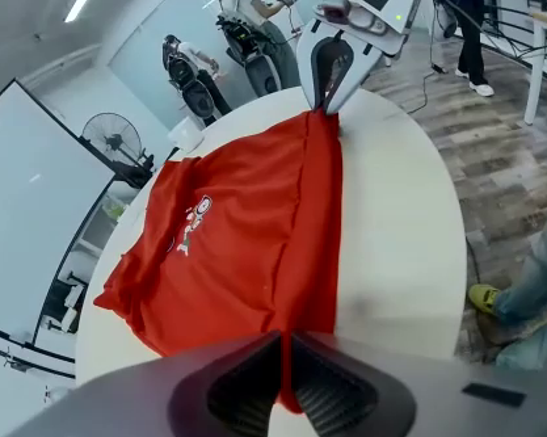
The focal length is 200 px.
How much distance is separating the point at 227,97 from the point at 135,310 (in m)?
4.01

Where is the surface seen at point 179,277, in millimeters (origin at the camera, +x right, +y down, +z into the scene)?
(-135, 82, 258)

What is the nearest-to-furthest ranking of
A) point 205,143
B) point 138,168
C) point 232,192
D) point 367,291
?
point 367,291
point 232,192
point 205,143
point 138,168

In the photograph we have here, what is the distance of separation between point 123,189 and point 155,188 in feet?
11.41

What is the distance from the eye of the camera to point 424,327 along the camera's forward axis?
0.336ft

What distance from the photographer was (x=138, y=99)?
10.895ft

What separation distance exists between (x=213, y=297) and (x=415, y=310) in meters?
0.19

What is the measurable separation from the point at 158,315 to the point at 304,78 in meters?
0.37

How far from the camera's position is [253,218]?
0.770ft

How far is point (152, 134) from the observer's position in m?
3.68

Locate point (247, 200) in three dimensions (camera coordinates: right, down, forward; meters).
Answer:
(-0.035, -0.025, 0.265)

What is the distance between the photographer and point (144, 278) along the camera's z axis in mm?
278

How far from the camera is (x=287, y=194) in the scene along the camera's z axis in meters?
0.23

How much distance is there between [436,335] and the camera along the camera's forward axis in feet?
0.31

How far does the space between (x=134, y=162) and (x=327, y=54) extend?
2841 mm

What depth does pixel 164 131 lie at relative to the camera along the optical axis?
394.2cm

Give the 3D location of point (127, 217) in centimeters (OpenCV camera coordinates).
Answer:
(-45.1, -1.0, 53.8)

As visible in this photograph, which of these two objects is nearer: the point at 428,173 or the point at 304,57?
the point at 428,173

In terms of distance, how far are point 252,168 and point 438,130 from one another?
4.777 ft

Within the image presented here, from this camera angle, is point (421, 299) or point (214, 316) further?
point (214, 316)

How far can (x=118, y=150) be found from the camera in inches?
80.62

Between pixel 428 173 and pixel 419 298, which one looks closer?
pixel 419 298

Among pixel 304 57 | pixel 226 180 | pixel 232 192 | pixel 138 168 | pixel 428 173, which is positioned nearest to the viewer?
pixel 428 173
